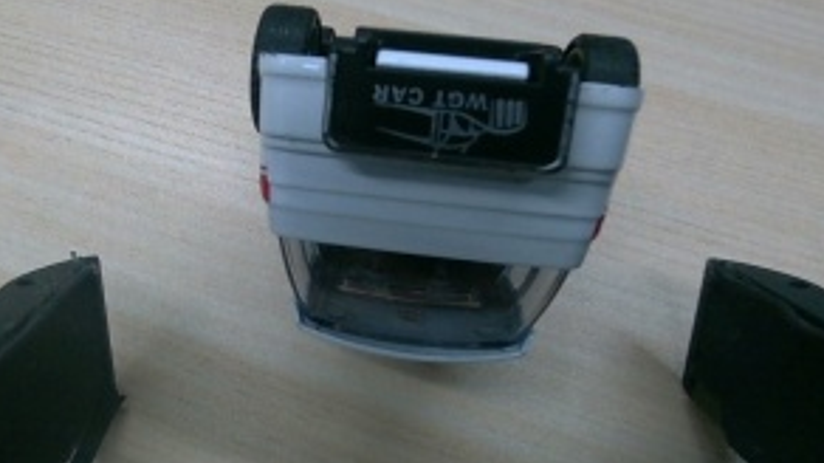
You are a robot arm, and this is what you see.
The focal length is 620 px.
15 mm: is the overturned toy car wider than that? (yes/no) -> Yes.
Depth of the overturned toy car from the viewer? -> 57 mm, roughly.
